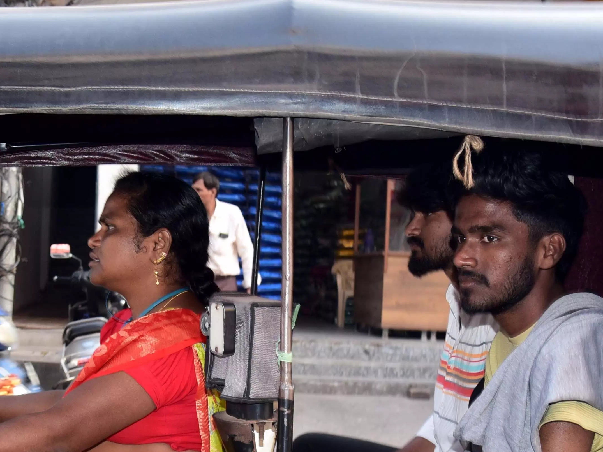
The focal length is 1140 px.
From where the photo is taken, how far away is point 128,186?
296 centimetres

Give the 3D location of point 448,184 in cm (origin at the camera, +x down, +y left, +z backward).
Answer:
(-11, -41, -329)

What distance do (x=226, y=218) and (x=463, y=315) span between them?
4.01 metres

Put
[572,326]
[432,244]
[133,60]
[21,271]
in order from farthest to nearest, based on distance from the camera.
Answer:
[21,271] → [432,244] → [572,326] → [133,60]

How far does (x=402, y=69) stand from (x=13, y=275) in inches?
375

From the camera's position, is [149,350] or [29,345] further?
[29,345]

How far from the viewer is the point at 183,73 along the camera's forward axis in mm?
2223

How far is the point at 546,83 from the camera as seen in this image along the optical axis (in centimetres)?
227

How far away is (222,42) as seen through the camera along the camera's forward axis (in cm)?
225

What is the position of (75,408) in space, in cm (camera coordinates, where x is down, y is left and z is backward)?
(42, 53, -259)

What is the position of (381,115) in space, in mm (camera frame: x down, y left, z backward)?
(-210, -148, -2230)

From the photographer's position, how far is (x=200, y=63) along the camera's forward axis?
7.30ft

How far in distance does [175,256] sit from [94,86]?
86 centimetres

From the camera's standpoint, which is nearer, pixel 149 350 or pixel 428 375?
pixel 149 350

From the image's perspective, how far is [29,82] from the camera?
2202mm

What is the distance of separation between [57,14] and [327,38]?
1.83ft

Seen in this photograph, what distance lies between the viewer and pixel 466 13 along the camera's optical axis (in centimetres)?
236

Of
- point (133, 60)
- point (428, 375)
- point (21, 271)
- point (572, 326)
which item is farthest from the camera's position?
point (21, 271)

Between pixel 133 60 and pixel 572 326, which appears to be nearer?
pixel 133 60

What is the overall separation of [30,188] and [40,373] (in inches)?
301

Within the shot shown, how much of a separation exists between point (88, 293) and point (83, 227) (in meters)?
10.9

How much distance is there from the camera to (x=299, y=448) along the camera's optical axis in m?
3.67

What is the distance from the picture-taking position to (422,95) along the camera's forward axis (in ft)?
7.34
